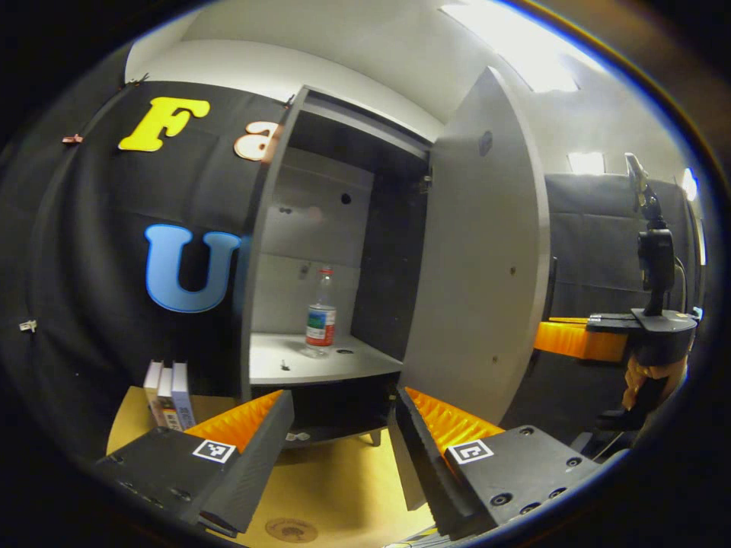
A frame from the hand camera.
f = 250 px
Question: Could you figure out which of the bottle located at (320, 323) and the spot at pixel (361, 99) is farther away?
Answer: The spot at pixel (361, 99)

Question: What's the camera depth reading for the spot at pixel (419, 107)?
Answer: Roughly 1445 millimetres

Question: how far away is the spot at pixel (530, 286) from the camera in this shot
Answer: Roughly 316 millimetres

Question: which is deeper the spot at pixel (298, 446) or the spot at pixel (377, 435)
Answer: The spot at pixel (377, 435)

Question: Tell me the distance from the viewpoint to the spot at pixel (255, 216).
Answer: Roughly 342 millimetres

